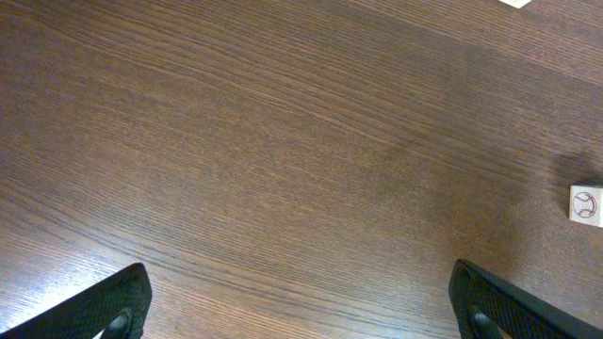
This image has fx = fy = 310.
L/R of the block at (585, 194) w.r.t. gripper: Right
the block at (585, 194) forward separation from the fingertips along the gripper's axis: 14.3 centimetres
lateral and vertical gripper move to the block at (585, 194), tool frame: Right: 23.2 centimetres, down: 5.5 centimetres
